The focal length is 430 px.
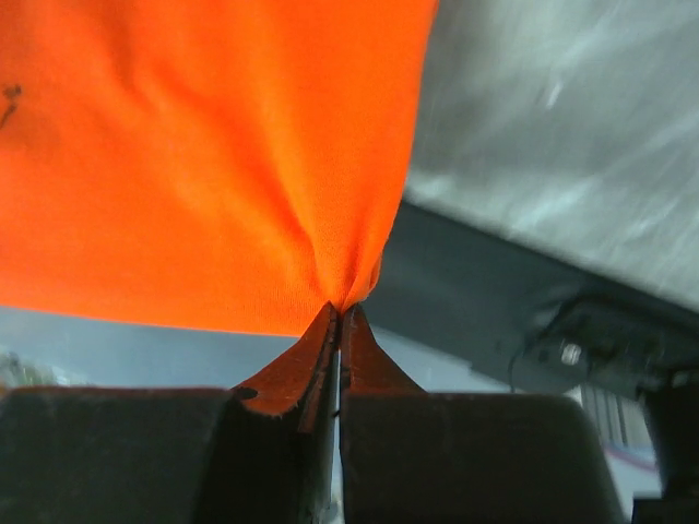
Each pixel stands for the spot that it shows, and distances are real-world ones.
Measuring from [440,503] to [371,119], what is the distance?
0.14 m

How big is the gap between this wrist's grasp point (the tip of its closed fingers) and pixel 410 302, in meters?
0.14

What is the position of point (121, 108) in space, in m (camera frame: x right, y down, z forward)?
(-0.099, -0.063, 0.177)

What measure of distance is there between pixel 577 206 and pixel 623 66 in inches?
2.59

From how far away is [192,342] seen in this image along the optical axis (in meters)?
0.42

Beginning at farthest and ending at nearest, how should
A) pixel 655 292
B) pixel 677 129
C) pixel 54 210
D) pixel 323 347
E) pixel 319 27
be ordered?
1. pixel 655 292
2. pixel 54 210
3. pixel 677 129
4. pixel 319 27
5. pixel 323 347

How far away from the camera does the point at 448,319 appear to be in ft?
0.94

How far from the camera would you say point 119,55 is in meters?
0.17

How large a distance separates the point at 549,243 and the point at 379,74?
133mm

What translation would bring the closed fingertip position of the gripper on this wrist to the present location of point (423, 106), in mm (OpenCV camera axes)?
(35, -88, 44)

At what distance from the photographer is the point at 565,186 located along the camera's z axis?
0.20 meters

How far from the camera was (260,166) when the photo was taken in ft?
0.56

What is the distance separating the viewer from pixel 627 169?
7.33 inches

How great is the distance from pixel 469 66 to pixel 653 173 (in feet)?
0.30

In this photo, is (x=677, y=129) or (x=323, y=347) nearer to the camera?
(x=323, y=347)

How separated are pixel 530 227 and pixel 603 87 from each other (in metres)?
0.07

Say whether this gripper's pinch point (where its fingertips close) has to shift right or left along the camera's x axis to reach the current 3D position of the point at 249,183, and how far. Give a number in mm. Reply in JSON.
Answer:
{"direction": "left", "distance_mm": 39}

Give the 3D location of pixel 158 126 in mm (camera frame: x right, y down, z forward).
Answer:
(-83, -56, 178)

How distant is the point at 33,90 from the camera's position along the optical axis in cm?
18.0

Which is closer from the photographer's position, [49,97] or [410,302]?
[49,97]

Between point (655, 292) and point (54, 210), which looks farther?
point (655, 292)

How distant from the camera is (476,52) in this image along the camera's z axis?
0.17 metres

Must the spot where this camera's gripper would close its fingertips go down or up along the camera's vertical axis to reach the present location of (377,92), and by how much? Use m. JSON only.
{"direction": "up", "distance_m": 0.077}

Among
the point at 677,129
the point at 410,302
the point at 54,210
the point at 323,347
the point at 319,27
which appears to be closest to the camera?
the point at 323,347

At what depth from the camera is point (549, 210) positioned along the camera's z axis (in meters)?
0.21

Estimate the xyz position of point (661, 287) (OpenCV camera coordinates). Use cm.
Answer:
(15.9, 1.5, 22.3)

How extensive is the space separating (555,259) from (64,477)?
0.24m
